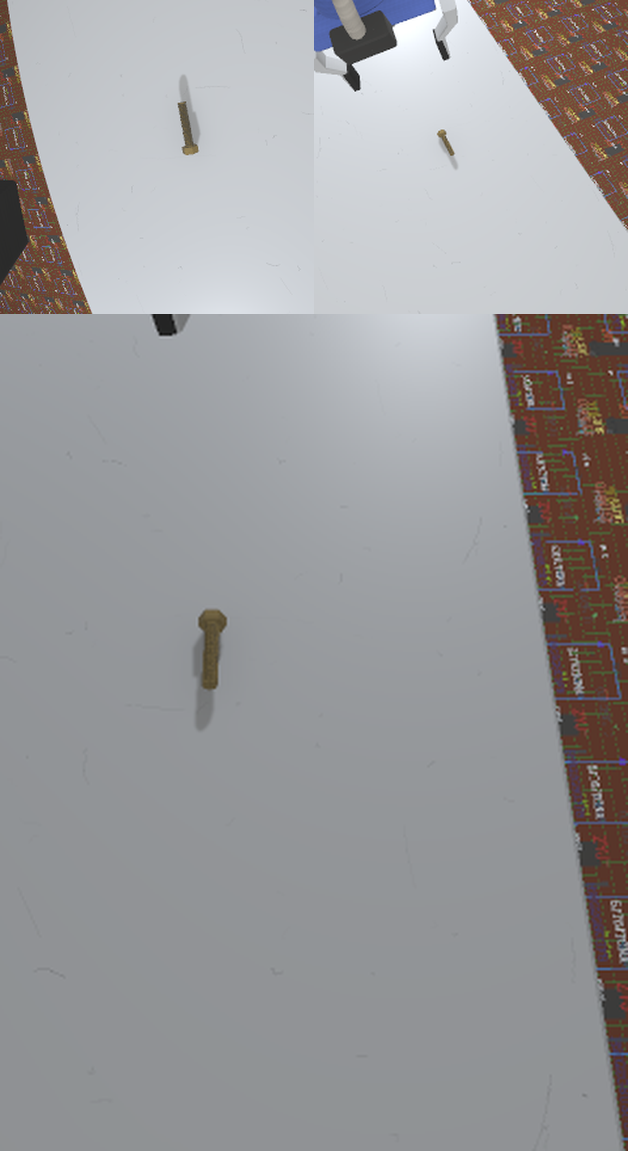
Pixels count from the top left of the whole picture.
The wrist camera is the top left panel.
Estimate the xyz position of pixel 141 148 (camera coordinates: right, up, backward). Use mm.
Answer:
(-14, 8, -313)

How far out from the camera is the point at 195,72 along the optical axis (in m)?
0.277

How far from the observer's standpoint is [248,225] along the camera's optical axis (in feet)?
0.992

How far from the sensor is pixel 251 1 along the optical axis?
0.807ft

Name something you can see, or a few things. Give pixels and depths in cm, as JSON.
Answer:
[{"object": "bolt", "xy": [186, 130], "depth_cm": 28.5}]

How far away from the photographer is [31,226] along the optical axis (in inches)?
60.95

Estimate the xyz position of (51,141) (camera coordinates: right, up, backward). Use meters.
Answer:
(-0.110, 0.016, -0.341)

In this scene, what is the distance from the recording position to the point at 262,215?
296 millimetres

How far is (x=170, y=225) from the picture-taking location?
32.7 centimetres

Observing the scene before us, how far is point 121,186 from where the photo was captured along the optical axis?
33.1 centimetres

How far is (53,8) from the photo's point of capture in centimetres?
29.8
